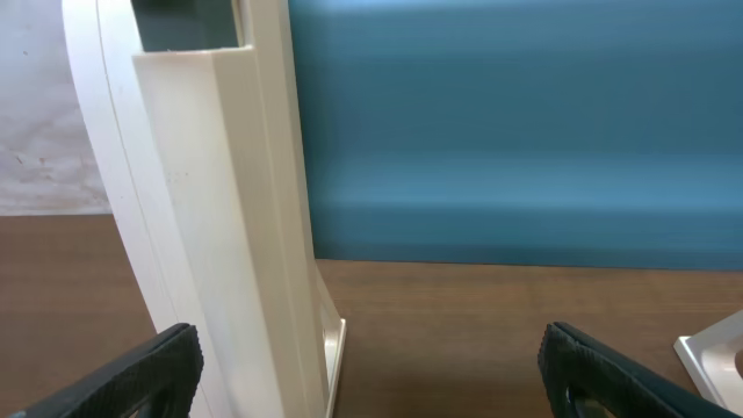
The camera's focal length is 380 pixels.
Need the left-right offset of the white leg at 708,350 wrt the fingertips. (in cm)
23.3 cm to the right
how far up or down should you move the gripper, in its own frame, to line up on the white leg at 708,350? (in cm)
13.5 cm down
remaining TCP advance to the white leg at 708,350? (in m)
about 0.116 m
